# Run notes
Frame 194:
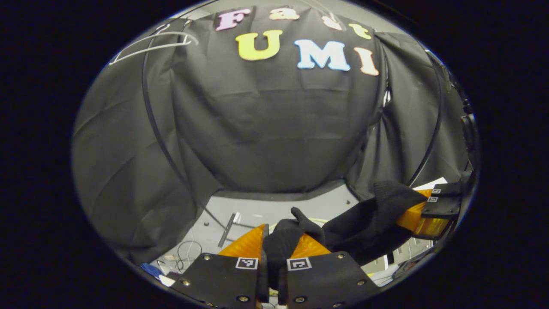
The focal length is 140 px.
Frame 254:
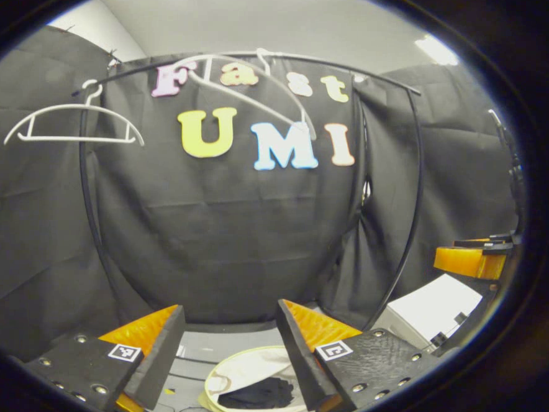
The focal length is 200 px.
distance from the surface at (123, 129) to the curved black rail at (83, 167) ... 0.739 metres
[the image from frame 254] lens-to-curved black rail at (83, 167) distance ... 0.320 metres
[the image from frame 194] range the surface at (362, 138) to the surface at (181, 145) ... 1.402 metres
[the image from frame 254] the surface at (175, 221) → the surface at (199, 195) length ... 0.199 metres
